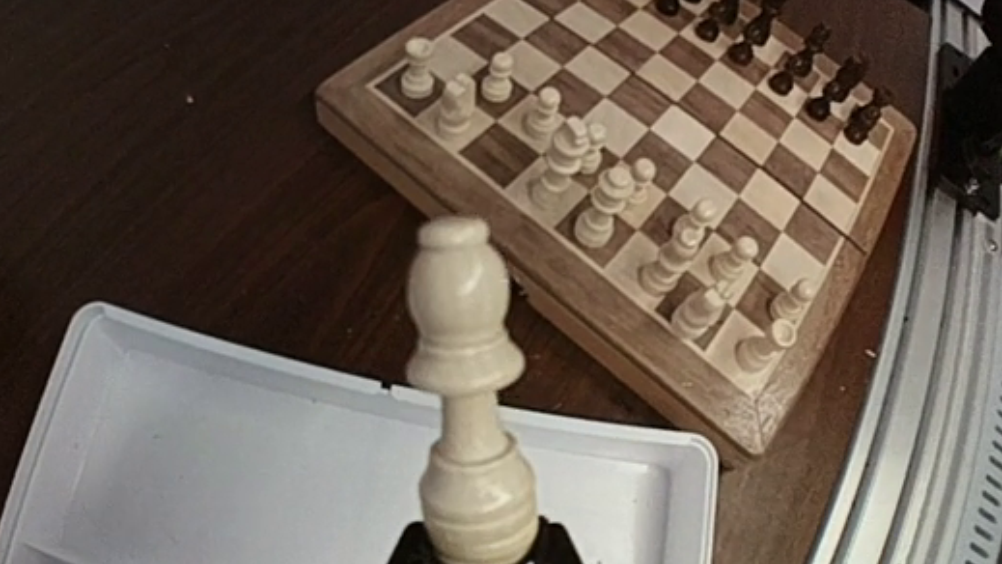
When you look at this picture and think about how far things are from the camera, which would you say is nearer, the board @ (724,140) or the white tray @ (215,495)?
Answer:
the white tray
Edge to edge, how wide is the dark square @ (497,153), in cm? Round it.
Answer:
3 cm
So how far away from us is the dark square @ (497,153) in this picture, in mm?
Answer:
326 mm
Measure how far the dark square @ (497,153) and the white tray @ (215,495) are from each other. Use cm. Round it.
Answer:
21 cm
